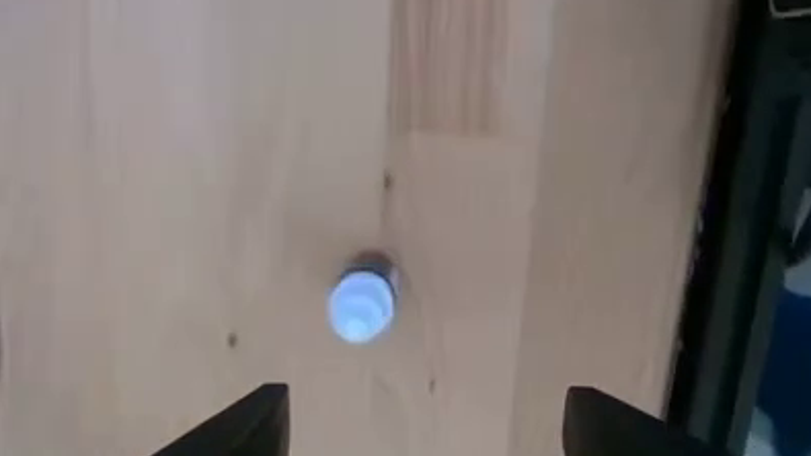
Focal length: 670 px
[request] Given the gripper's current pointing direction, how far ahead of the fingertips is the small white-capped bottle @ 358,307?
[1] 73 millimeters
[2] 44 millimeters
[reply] [1]
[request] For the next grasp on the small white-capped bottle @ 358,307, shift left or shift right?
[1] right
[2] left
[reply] [2]
